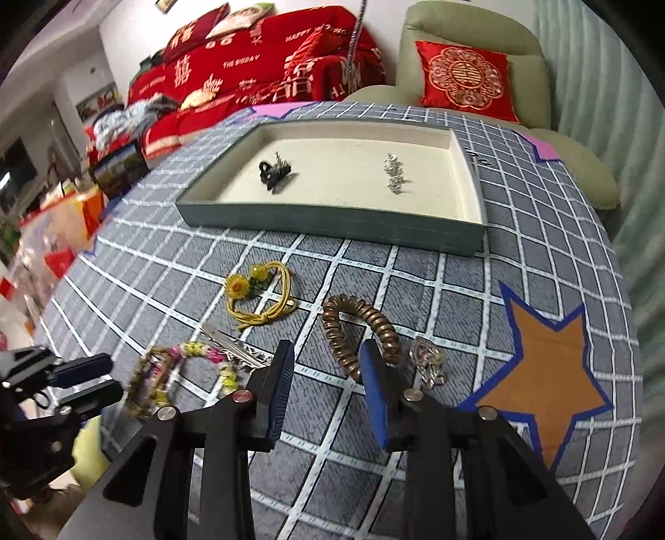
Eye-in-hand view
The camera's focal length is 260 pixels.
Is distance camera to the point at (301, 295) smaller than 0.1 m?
no
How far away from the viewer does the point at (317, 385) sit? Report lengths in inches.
5.7 in
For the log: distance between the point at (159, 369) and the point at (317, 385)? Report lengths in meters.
0.120 m
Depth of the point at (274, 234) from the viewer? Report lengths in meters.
0.221 m
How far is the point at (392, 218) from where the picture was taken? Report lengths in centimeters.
17.6 cm
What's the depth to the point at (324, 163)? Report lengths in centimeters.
28.2 cm
